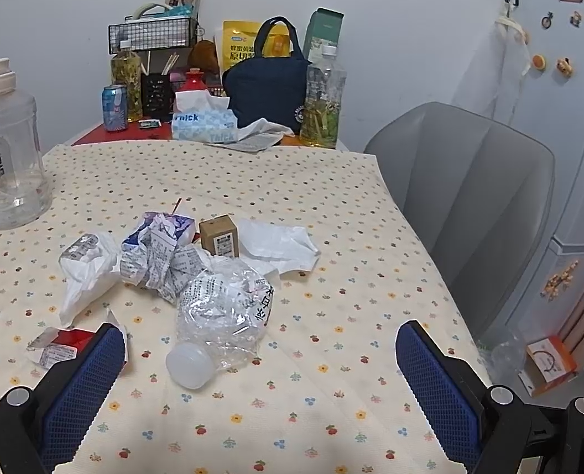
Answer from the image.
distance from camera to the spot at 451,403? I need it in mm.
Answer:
Looks like 74 mm.
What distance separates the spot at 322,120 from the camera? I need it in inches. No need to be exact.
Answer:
About 28 in from the camera.
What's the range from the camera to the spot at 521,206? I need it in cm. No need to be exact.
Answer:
Depth: 53 cm.
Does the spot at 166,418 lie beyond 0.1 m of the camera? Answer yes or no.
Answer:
yes
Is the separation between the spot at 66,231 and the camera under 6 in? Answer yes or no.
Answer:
no
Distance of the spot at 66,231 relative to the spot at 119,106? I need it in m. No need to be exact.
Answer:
They're about 0.48 m apart.
